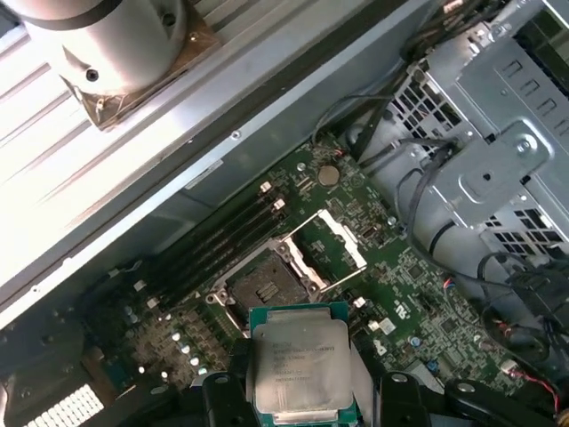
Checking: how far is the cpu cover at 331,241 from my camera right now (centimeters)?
I'd estimate 33.7 cm.
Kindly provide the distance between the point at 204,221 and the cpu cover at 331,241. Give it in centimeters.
Looks like 12.2 cm.
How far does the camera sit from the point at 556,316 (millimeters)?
Roughly 255 mm.
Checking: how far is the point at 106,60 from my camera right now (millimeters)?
I'd say 323 mm.
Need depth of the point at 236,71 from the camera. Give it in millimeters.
Close to 372 mm.
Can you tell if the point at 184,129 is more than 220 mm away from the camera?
yes
